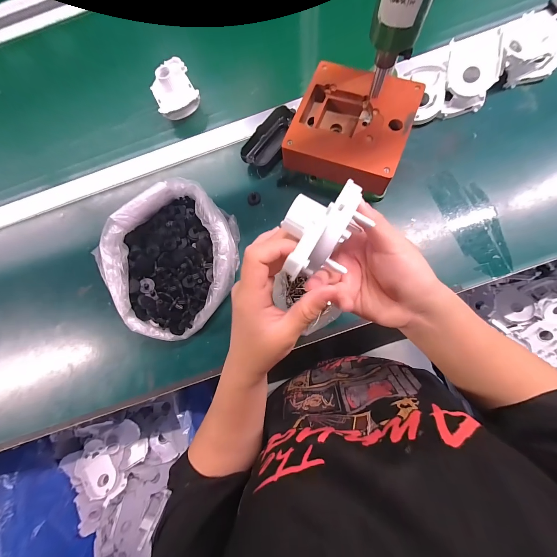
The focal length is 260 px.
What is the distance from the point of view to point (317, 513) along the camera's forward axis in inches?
6.74

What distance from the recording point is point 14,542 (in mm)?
481

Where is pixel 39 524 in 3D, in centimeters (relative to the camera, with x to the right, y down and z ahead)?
(-48.1, 49.5, 51.4)

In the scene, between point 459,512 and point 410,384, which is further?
point 410,384

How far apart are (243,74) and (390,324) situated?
2.105m

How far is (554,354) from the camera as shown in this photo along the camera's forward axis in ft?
1.875

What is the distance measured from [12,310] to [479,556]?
581 millimetres

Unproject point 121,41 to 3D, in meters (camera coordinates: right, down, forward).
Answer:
(-0.806, -1.216, 1.312)

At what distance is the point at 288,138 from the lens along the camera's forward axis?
342mm

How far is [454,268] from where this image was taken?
355mm

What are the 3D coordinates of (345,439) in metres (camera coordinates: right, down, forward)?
(0.056, 0.133, 0.211)

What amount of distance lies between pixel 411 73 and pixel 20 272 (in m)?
0.676

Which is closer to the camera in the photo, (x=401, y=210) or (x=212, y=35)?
(x=401, y=210)

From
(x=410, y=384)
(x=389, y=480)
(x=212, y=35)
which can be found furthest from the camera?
(x=212, y=35)

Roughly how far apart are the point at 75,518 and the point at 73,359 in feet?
1.640

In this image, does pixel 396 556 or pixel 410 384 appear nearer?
pixel 396 556

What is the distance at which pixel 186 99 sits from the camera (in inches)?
16.68

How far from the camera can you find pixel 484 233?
35.9 cm

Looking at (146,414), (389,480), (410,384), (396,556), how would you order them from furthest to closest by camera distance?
1. (146,414)
2. (410,384)
3. (389,480)
4. (396,556)

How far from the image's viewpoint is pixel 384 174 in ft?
1.049

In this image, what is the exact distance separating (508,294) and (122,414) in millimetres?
971

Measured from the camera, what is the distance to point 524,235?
352mm

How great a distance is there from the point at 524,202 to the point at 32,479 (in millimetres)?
1028
